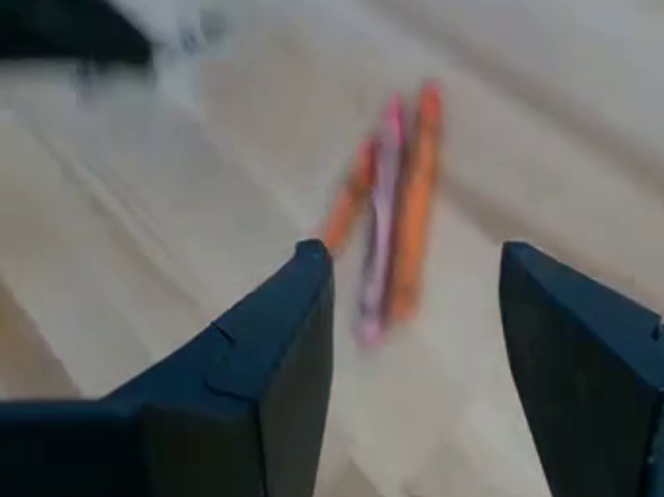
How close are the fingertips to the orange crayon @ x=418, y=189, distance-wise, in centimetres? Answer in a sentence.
It measures 12.5 centimetres.
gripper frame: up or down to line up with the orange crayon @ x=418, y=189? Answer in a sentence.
Go down.
